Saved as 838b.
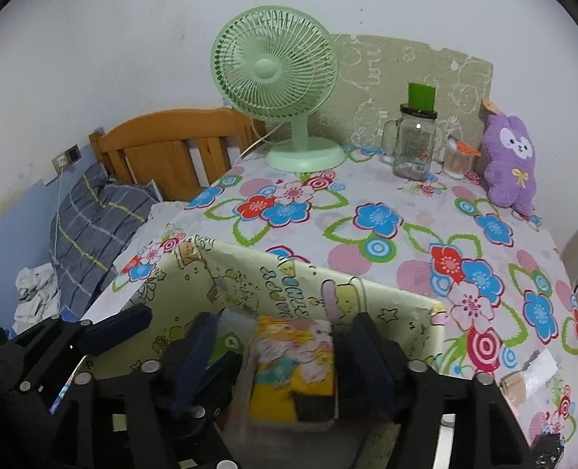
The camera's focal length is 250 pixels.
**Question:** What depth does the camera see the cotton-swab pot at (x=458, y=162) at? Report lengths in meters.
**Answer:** 0.422m

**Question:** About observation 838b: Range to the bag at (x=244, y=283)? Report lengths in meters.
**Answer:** 0.192m

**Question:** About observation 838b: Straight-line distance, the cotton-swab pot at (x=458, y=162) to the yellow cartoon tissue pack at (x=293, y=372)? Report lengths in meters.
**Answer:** 0.520m

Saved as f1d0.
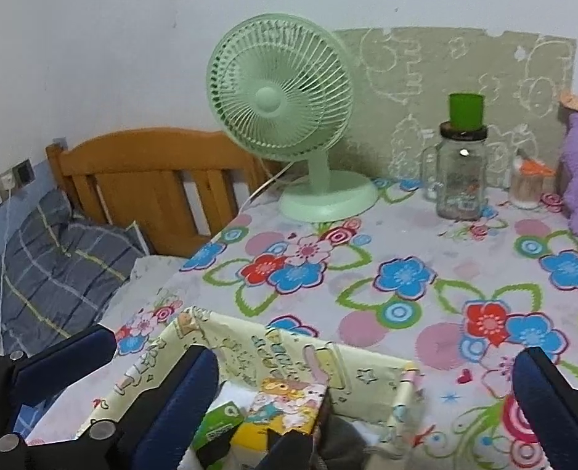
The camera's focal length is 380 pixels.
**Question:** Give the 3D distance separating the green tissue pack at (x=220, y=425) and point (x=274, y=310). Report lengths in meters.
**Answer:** 0.182m

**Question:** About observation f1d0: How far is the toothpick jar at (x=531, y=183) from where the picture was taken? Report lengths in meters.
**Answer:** 0.505m

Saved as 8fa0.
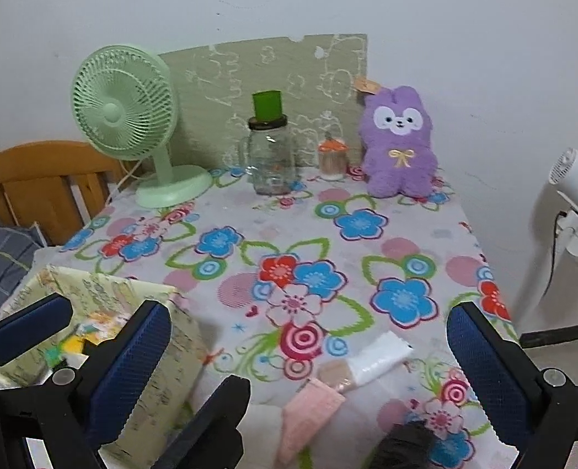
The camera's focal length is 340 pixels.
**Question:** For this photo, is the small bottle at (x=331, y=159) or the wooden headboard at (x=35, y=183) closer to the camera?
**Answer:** the small bottle

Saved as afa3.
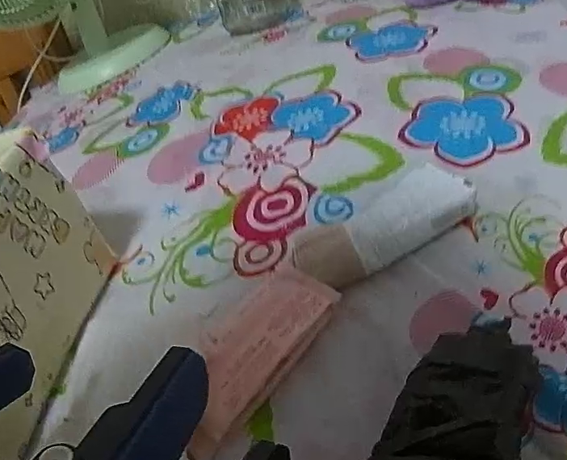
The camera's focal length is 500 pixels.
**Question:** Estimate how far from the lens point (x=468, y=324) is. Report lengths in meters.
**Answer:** 0.189m

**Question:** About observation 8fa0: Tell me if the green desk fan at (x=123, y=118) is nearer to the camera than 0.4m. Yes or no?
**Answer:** no

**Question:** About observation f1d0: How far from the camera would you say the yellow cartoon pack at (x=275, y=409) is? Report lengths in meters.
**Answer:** 0.242m

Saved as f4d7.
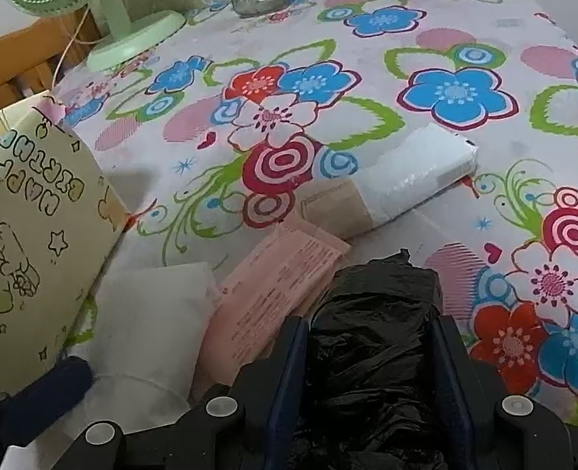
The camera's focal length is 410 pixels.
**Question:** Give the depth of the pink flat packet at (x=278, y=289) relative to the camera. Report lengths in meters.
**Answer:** 0.172m

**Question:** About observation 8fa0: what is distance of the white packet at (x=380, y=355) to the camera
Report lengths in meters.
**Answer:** 0.302m

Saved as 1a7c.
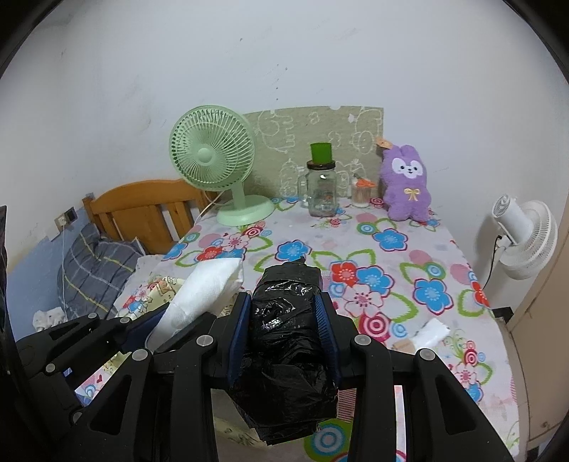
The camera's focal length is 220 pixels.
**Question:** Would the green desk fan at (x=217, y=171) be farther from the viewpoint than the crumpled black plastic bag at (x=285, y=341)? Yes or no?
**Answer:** yes

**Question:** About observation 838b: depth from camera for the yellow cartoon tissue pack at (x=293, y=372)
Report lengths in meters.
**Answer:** 0.123m

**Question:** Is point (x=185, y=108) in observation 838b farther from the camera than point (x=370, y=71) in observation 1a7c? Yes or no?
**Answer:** yes

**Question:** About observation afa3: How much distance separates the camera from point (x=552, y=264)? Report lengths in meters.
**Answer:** 0.195m

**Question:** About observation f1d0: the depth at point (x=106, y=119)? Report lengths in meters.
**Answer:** 1.000m

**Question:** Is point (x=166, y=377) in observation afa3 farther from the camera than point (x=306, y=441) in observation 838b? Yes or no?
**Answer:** no

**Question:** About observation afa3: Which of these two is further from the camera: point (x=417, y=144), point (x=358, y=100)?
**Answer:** point (x=358, y=100)

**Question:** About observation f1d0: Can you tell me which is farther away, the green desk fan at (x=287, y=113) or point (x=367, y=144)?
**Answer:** point (x=367, y=144)

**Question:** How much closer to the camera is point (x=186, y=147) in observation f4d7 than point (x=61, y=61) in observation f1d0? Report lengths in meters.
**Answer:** 0.691m

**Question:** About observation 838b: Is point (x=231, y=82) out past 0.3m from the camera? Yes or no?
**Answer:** yes

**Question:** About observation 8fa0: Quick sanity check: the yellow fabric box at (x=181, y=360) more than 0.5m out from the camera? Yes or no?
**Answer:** no

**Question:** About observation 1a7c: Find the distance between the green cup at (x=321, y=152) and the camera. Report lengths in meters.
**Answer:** 0.485m

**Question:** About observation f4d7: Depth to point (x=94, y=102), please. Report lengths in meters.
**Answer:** 0.440m

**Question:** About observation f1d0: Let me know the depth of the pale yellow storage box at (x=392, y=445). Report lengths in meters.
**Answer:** 0.180m

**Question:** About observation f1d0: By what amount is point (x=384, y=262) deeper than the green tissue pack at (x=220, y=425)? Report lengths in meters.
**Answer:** 0.203m

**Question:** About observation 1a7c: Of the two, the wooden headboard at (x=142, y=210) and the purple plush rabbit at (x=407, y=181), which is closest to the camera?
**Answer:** the purple plush rabbit

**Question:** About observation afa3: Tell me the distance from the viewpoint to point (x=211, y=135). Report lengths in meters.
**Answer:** 0.378m

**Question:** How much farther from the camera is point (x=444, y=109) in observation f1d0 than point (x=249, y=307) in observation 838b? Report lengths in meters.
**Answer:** 0.382m

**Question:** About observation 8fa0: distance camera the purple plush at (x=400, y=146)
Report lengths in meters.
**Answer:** 0.558m

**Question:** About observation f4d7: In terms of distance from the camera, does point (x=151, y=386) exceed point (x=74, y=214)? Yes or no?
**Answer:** no

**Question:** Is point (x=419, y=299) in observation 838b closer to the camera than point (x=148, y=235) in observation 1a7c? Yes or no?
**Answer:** yes

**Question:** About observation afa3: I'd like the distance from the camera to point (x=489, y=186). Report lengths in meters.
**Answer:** 0.245m

